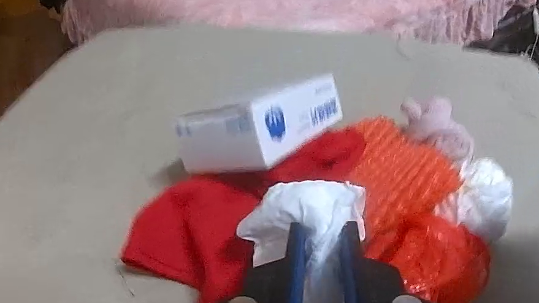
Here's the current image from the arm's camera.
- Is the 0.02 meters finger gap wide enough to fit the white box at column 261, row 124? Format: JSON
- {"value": false}
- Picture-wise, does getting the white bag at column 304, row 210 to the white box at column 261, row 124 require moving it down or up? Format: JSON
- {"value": "up"}
